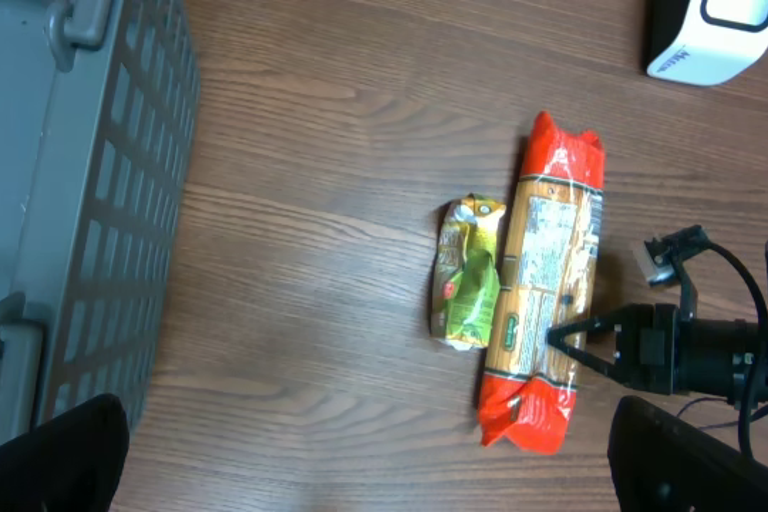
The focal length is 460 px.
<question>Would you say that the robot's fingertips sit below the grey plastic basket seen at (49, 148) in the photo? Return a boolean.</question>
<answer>True</answer>
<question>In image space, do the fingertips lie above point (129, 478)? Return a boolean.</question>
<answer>True</answer>
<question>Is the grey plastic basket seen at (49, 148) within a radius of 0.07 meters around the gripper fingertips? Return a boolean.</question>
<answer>False</answer>
